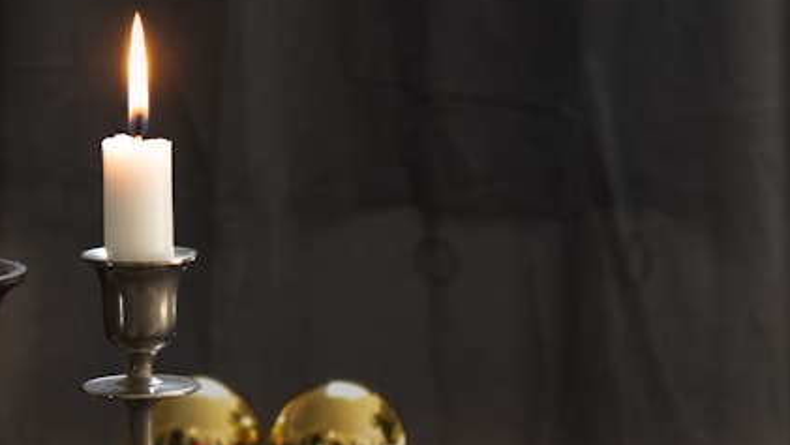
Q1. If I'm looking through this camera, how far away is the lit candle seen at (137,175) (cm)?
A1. 116.1 centimeters.

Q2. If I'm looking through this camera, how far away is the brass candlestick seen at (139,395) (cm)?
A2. 117.5 centimeters.

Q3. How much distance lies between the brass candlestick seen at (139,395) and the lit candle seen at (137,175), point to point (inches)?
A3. 3.2 inches.

